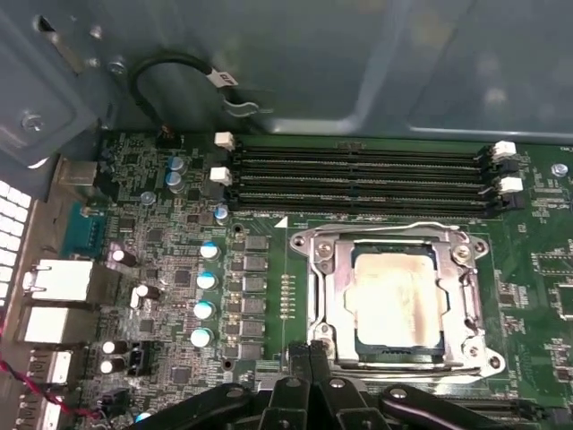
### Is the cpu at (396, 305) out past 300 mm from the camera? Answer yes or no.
no

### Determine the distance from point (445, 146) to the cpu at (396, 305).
97 mm

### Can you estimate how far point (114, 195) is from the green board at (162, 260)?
45 mm

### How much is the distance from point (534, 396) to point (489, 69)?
150 mm

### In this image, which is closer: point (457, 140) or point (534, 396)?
point (534, 396)

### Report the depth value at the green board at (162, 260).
181 mm

